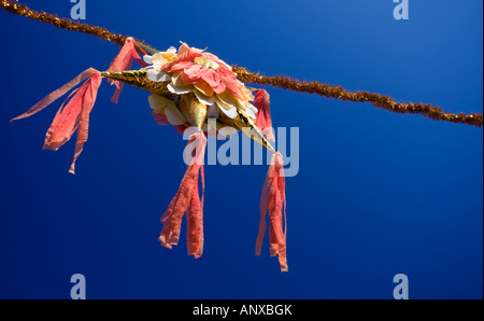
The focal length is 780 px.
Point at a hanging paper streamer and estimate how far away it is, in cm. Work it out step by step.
Location: (187, 204)
Opposite edges: (188, 254), (200, 133)
Size in the image = √((200 − 188)² + (254 − 133)²) = 122 px
Physical size ≈ 34.0 cm
Distance from the camera = focal length × physical size / size in the image = 780 × 34.0 / 122 = 217.4 cm
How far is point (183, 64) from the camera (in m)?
2.270
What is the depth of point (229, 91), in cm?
230.7
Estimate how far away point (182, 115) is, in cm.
232.2
